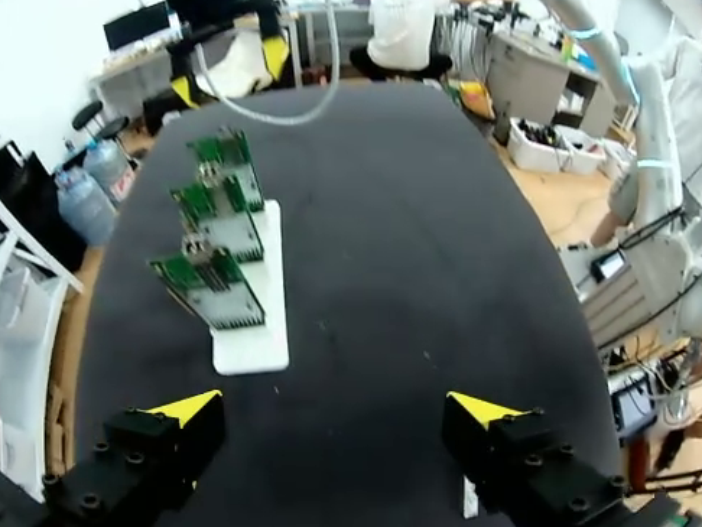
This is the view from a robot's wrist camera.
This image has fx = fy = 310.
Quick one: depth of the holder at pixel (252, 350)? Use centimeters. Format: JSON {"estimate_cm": 29}
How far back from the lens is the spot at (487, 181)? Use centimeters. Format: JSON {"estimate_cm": 44}
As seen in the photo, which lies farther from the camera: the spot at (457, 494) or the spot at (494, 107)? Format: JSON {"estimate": "spot at (494, 107)"}
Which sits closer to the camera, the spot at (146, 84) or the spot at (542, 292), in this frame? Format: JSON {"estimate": "spot at (542, 292)"}
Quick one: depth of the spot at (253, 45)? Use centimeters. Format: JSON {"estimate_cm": 154}
